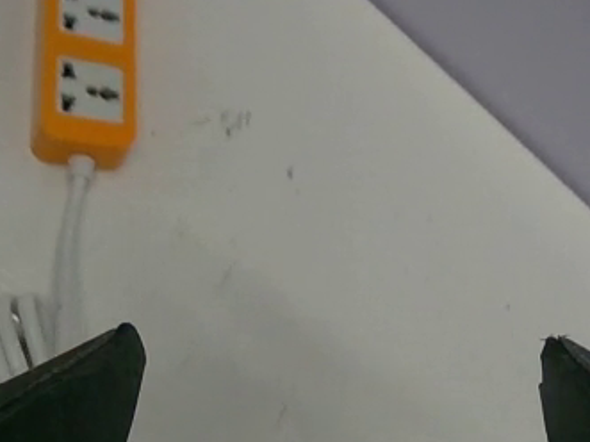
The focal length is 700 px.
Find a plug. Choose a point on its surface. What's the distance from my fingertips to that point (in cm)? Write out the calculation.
Where the fingertips would meet: pixel (338, 349), depth ≈ 14.9 cm
Plug: pixel (86, 22), depth ≈ 38.2 cm
Forward = object depth − fingertip depth = 38.2 − 14.9 = 23.3 cm
Right of the fingertips ≈ -14.8 cm
Down from the fingertips ≈ -15.2 cm
Total distance = √(forward² + right² + down²) = √(23.3² + (-14.8)² + (-15.2)²) = 31.5 cm
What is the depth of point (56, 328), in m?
0.35
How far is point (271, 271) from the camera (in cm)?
43.4
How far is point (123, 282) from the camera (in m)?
0.38
